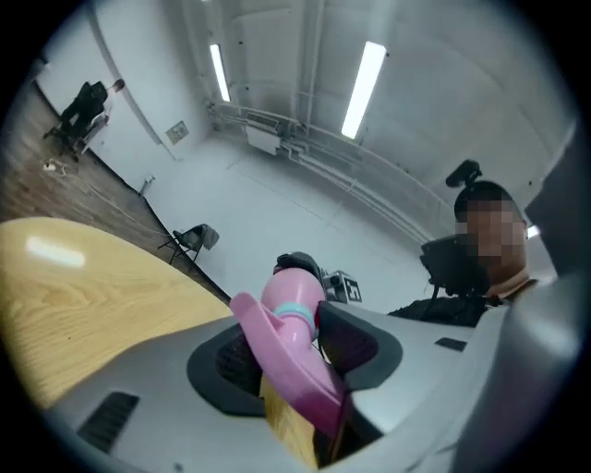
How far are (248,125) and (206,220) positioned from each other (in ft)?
8.575

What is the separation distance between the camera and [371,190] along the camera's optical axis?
2575 mm

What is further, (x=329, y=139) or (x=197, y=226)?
(x=329, y=139)

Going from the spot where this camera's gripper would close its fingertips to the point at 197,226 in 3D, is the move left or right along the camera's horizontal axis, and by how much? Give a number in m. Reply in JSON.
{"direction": "left", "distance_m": 1.672}

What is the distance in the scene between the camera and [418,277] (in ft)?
8.425

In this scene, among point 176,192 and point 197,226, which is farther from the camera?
point 176,192

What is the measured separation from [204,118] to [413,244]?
732.1 centimetres

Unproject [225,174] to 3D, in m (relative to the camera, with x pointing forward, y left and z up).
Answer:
(3.415, 1.869, 1.662)

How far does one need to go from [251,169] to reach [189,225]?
2138 millimetres

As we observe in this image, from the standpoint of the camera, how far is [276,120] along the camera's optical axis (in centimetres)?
255.7

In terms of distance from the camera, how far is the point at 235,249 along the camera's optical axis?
2750 mm

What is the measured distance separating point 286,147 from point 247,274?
2.962m

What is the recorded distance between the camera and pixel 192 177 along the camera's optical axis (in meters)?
3.376

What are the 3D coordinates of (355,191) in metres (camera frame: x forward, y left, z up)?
(2.707, -1.289, 0.904)

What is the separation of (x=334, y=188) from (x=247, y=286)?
9.707 feet

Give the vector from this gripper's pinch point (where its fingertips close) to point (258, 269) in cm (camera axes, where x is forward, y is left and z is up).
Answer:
(252.6, 71.4, -62.1)

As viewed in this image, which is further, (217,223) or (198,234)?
(217,223)

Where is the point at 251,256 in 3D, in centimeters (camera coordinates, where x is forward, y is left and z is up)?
(271.6, 85.6, -43.2)

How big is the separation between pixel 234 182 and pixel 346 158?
2.872m

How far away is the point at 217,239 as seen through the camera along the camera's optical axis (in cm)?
241.0

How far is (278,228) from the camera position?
9.568ft

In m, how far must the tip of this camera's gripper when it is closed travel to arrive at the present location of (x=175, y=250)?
2.738

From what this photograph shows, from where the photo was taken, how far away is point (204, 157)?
11.998 ft

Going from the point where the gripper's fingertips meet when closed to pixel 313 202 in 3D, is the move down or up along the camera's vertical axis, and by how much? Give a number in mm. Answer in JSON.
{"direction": "up", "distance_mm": 793}

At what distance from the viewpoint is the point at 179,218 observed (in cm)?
295.3
